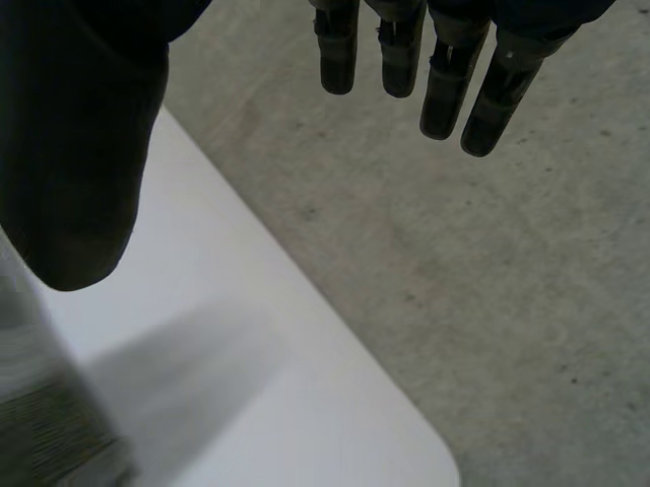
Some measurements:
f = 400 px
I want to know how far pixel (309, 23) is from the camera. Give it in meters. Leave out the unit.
0.599
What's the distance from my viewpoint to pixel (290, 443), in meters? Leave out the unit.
0.375
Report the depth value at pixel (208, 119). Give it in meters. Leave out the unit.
0.664
